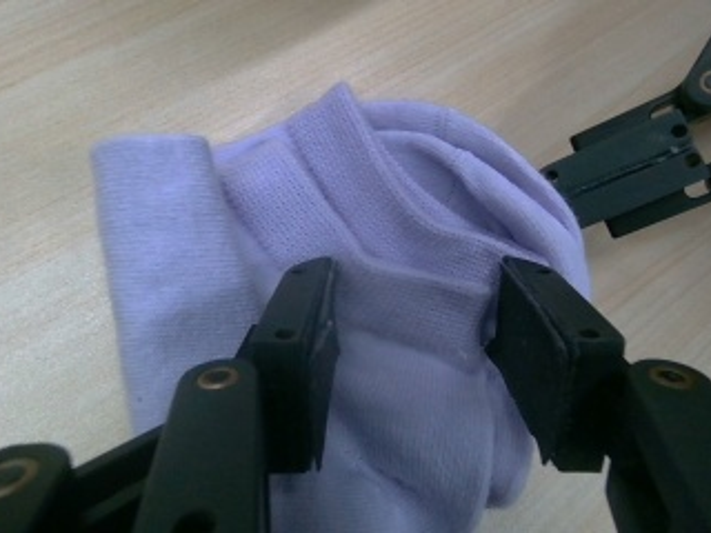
Question: For this photo, is the spot at (249, 67) or the lavender sock at (389, 334) closer to the camera?
a: the spot at (249, 67) b: the lavender sock at (389, 334)
Answer: b

Question: Camera-to-spot at (141, 420) range?
a: 0.9 inches b: 1.7 inches c: 3.3 inches
Answer: c

Question: Looking at this photo, what's the depth of the spot at (694, 327)?
a: 10.0 inches b: 3.3 inches c: 1.9 inches d: 5.8 inches
Answer: d

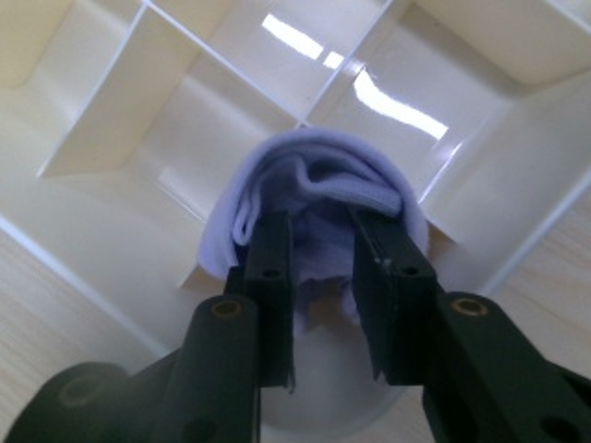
Question: For this photo, is the spot at (446, 115) or the spot at (74, 331) closer to the camera?
a: the spot at (74, 331) b: the spot at (446, 115)
Answer: b

Question: Camera-to-spot at (228, 120) range?
a: 13.9 inches b: 6.5 inches
Answer: b

Question: Looking at this photo, what's the depth of the spot at (329, 93)?
a: 6.0 inches b: 20.7 inches c: 13.7 inches d: 9.1 inches
Answer: a

